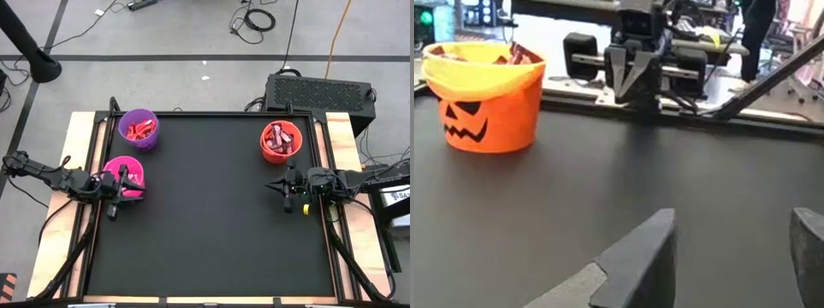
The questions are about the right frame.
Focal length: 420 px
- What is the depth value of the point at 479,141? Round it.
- 56 cm
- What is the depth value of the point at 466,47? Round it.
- 62 cm
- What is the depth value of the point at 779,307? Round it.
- 33 cm
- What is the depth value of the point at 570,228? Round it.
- 42 cm
